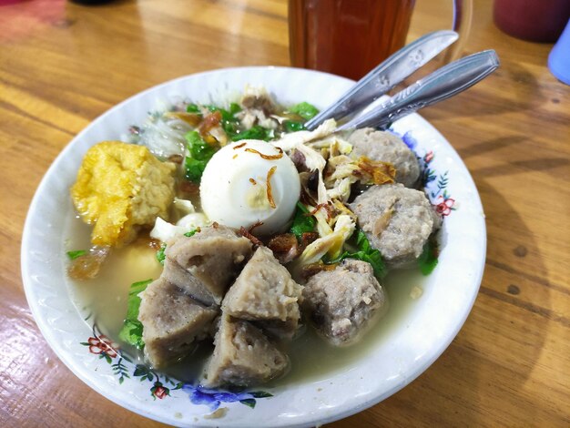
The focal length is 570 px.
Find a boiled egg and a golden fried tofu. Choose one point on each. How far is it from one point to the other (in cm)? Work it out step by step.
Boiled egg: pixel (250, 187), depth ≈ 26.4 cm
Golden fried tofu: pixel (122, 190), depth ≈ 27.7 cm
Difference in the image plane ≈ 6.3 cm
Depth difference = 27.7 − 26.4 = 1.3 cm
Distance = √(difference in the image plane² + depth difference²) = √(6.3² + 1.3²) = 6.4 cm
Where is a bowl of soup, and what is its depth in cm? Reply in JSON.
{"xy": [262, 235], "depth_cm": 27.5}
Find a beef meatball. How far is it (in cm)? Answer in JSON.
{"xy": [396, 221], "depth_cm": 25.5}
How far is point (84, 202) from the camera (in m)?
0.286
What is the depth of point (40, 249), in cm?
25.9
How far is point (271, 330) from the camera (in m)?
0.228
